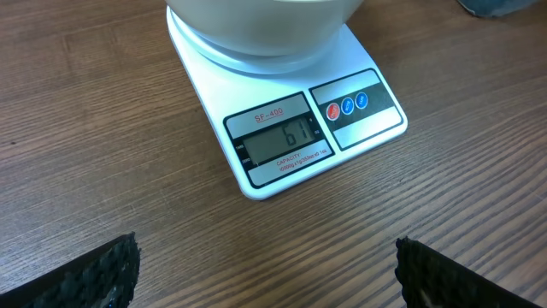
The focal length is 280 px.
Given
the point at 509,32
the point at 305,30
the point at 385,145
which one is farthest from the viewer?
the point at 509,32

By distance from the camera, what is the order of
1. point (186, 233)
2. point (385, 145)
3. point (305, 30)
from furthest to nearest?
1. point (385, 145)
2. point (186, 233)
3. point (305, 30)

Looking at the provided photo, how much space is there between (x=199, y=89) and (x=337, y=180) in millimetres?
126

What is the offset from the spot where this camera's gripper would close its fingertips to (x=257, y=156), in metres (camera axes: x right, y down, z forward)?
(-0.010, -0.032, 0.099)

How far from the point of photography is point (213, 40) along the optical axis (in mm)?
183

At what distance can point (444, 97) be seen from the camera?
0.275 metres

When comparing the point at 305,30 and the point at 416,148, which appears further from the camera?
the point at 416,148

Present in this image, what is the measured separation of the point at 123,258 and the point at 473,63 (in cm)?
36.8

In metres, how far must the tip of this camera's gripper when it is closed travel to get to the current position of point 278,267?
0.102

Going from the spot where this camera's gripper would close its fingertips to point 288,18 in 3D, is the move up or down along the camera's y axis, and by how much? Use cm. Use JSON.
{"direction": "up", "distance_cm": 10.7}

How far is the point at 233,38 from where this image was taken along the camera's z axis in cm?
17.0

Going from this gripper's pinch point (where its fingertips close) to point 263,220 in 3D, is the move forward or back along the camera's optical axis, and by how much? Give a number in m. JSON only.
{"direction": "forward", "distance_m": 0.103}

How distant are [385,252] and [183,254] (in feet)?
0.472

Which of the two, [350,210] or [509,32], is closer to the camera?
[350,210]

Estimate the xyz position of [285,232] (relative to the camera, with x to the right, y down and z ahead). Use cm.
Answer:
(0.8, 5.5, 19.8)

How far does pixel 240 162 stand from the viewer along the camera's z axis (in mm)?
191

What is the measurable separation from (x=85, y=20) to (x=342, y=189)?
26.1 cm

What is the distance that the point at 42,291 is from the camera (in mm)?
58

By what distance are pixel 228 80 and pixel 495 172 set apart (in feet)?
0.823

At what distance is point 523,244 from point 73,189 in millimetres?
348

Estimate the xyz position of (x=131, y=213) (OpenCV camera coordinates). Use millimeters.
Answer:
(-96, 39, 185)

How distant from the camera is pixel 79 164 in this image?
0.191 m

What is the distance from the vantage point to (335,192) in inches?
8.51

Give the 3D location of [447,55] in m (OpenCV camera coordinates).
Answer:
(0.190, -0.109, 0.300)

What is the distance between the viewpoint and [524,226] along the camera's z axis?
23.5cm

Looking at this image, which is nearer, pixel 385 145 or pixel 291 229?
pixel 291 229

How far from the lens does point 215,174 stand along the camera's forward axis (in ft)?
0.673
